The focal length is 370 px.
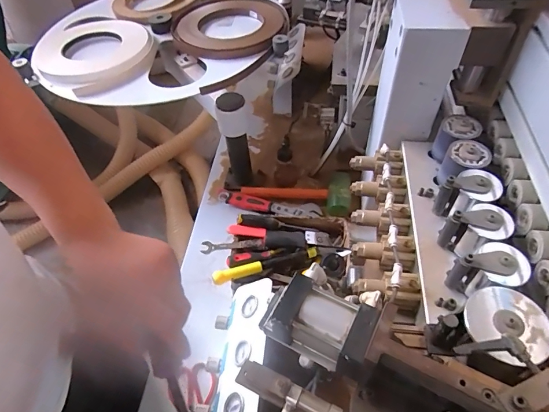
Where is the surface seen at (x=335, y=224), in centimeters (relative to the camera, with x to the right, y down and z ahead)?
(15.7, 4.8, 95.0)

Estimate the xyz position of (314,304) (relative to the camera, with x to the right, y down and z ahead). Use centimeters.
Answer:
(5.2, 12.9, 48.5)

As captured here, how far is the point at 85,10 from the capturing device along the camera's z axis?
117.9cm

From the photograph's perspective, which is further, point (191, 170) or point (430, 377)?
point (191, 170)

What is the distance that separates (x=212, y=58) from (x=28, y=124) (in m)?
0.65

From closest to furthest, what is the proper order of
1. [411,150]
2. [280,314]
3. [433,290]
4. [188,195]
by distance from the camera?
[280,314] < [433,290] < [411,150] < [188,195]

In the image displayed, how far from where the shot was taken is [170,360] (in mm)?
357

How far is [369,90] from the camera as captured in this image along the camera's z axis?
0.90 meters

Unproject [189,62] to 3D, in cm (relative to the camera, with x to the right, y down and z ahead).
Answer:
(-24.2, -40.7, 105.4)

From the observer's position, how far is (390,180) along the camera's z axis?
72.0cm

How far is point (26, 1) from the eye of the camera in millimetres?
1940

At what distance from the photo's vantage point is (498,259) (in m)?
0.51

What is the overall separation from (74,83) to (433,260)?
0.90 m

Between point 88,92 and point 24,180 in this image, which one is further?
point 88,92

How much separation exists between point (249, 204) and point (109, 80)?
48.0 centimetres

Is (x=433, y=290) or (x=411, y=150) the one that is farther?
(x=411, y=150)

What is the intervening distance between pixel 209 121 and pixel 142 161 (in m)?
0.43

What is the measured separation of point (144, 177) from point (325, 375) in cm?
143.6

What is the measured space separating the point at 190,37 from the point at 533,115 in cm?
83.3

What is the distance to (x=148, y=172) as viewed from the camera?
1.91m

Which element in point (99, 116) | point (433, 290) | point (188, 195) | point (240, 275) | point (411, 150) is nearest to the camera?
point (433, 290)

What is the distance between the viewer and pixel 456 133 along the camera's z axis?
2.216 ft

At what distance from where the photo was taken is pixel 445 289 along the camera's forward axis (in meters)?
0.56
